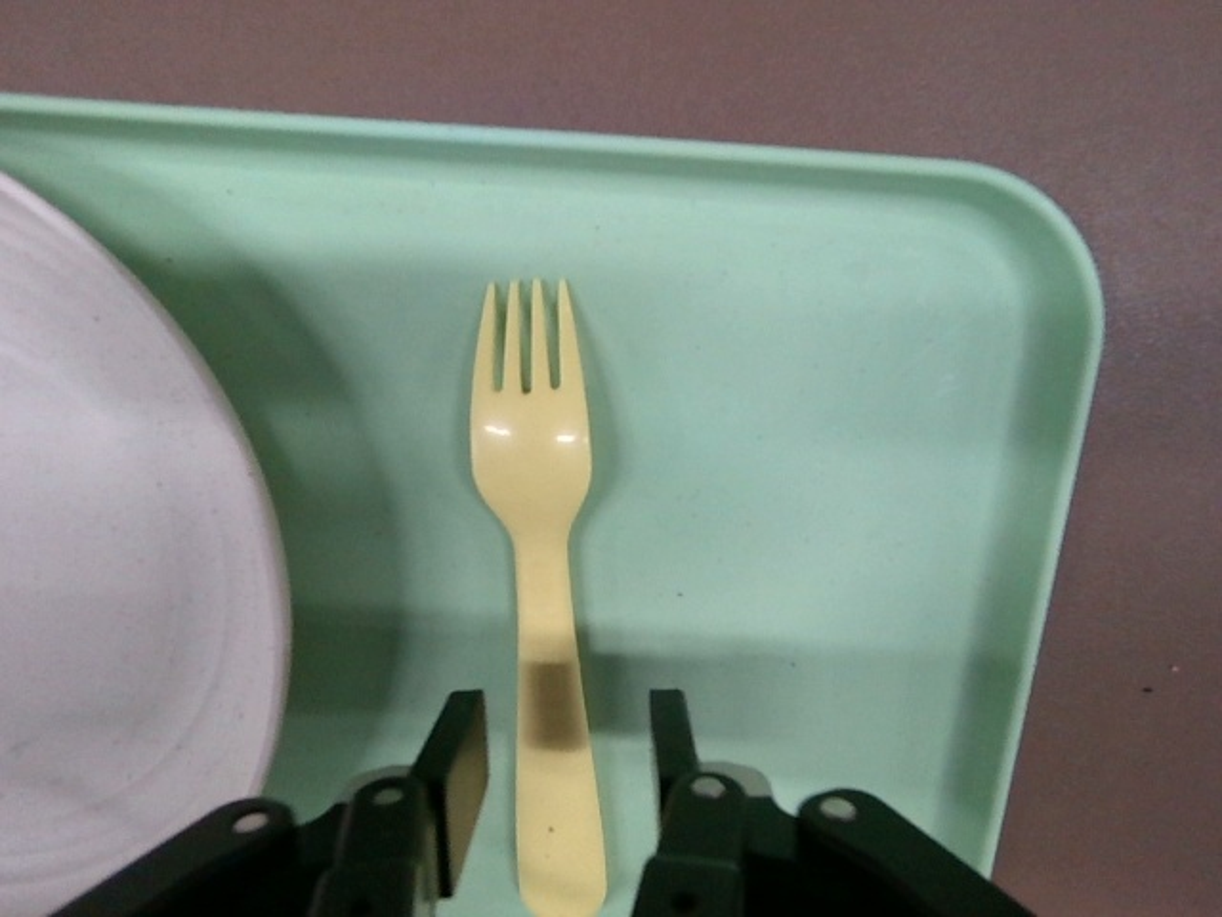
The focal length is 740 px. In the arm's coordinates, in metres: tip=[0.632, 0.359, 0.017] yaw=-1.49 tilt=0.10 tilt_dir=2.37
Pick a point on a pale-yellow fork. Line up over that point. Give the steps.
Pale-yellow fork: at (531, 461)
Going straight down, the gripper lands at: (570, 716)
Offset right in the image ≈ -0.006 m
Offset up in the image ≈ 0.060 m
Image right, in the arm's axes = (cos(yaw), sin(yaw)) = (cos(-1.49), sin(-1.49)) = (0.081, -0.997)
Image up, in the arm's axes = (-sin(yaw), cos(yaw)) = (0.997, 0.081)
Move = offset right × image right + offset up × image up = -0.006 × (0.081, -0.997) + 0.060 × (0.997, 0.081) = (0.059, 0.011) m
New position = tip + move = (0.632, 0.359) + (0.059, 0.011) = (0.691, 0.370) m
Distance to move = √(0.059² + 0.011²) = 0.060 m
Lined up to begin with (within 0.02 m)? 0.060 ≥ 0.02, so no
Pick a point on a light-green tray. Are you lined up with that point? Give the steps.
Light-green tray: at (821, 383)
Going straight down, the gripper lands at: (570, 716)
Offset right in the image ≈ 0.057 m
Offset up in the image ≈ 0.075 m
Image right, in the arm's axes = (cos(yaw), sin(yaw)) = (cos(-1.49), sin(-1.49)) = (0.081, -0.997)
Image up, in the arm's axes = (-sin(yaw), cos(yaw)) = (0.997, 0.081)
Move = offset right × image right + offset up × image up = 0.057 × (0.081, -0.997) + 0.075 × (0.997, 0.081) = (0.079, -0.051) m
New position = tip + move = (0.632, 0.359) + (0.079, -0.051) = (0.711, 0.308) m
Distance to move = √(0.079² + (-0.051)²) = 0.094 m
Lined up (within 0.02 m)? 0.094 ≥ 0.02, so no
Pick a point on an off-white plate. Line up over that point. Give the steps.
Off-white plate: at (115, 575)
Going straight down, the gripper lands at: (570, 716)
Offset right in the image ≈ -0.113 m
Offset up in the image ≈ 0.029 m
Image right, in the arm's axes = (cos(yaw), sin(yaw)) = (cos(-1.49), sin(-1.49)) = (0.081, -0.997)
Image up, in the arm's axes = (-sin(yaw), cos(yaw)) = (0.997, 0.081)
Move = offset right × image right + offset up × image up = -0.113 × (0.081, -0.997) + 0.029 × (0.997, 0.081) = (0.020, 0.115) m
New position = tip + move = (0.632, 0.359) + (0.020, 0.115) = (0.652, 0.474) m
Distance to move = √(0.020² + 0.115²) = 0.117 m
Lined up to begin with (within 0.02 m)? 0.117 ≥ 0.02, so no
